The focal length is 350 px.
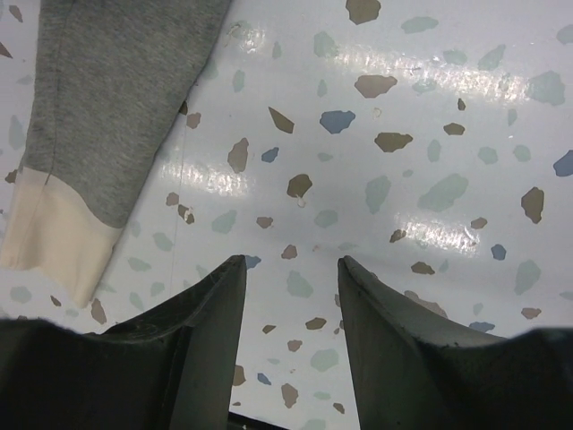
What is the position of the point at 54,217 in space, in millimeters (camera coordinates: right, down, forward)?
(-166, -2, 242)

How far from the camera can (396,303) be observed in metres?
0.093

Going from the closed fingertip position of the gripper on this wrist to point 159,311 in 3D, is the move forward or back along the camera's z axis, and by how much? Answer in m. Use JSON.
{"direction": "back", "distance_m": 0.062}

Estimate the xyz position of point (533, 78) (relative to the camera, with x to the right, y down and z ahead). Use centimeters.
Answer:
(11.7, -7.0, 17.0)

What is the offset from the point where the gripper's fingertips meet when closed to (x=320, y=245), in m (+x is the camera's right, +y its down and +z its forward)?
(0.017, -0.003, 0.064)

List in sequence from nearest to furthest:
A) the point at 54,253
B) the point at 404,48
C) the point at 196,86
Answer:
the point at 404,48
the point at 196,86
the point at 54,253

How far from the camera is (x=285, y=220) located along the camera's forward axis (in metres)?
0.213

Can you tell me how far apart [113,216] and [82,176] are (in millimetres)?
32

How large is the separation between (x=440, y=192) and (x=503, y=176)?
0.033m

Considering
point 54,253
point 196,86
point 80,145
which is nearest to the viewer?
point 196,86

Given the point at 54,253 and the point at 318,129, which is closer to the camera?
the point at 318,129

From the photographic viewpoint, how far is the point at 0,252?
259 millimetres

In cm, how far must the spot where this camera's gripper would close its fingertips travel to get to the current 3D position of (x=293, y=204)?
6.6

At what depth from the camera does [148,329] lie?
2.84 inches

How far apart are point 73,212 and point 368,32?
217 millimetres

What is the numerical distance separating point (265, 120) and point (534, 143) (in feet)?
0.464

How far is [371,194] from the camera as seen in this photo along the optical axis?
0.200m

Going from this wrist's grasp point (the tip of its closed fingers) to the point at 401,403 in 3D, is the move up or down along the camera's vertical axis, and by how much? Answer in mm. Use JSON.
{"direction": "down", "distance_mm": 17}

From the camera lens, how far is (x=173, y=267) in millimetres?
236

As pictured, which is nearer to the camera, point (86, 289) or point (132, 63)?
point (132, 63)

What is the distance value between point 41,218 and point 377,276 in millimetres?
232

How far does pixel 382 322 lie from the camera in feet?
0.264

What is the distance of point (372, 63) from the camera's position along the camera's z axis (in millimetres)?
181

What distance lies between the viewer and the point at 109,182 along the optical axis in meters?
0.221

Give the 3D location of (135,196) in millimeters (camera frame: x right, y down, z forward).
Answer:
(-99, -15, 221)

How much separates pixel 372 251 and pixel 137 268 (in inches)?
6.22

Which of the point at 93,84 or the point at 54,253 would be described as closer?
the point at 93,84
